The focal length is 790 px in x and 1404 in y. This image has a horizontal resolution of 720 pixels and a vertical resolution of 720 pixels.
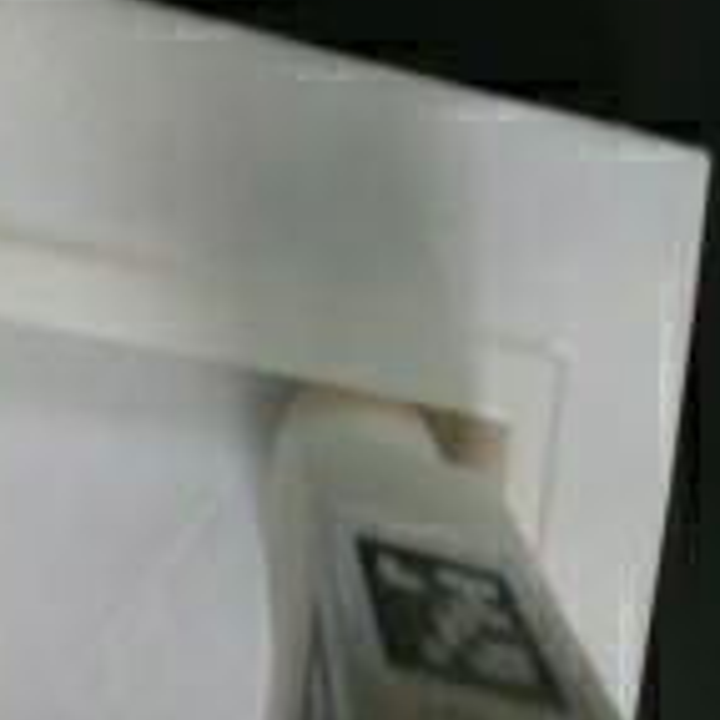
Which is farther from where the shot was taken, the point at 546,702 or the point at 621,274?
the point at 621,274

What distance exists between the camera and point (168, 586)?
14.6 centimetres

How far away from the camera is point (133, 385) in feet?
0.460

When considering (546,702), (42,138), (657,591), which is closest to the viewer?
(546,702)

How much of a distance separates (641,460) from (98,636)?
0.318ft

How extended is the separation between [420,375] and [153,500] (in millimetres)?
54

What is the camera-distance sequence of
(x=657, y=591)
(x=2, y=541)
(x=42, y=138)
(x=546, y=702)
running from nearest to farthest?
1. (x=546, y=702)
2. (x=42, y=138)
3. (x=2, y=541)
4. (x=657, y=591)

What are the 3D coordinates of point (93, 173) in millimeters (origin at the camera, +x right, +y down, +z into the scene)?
(-37, -14, 109)

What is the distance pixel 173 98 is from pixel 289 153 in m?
0.016

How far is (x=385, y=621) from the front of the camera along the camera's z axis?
8.3 cm

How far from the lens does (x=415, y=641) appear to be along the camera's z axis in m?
0.081

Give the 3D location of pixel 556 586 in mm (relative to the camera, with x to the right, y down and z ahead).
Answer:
(32, 21, 129)

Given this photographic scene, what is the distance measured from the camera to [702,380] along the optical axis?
160 mm

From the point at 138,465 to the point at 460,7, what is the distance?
0.074m

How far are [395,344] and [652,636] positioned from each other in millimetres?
80

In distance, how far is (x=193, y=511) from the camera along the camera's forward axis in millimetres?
145

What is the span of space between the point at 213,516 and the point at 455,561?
0.201ft

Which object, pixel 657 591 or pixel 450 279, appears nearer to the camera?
pixel 450 279

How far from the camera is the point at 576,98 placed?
0.148m

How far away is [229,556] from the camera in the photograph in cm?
14.7

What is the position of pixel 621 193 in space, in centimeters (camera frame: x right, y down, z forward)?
(4.0, -1.4, 12.3)

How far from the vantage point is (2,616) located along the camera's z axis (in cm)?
14.2

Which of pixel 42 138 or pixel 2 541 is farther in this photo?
pixel 2 541
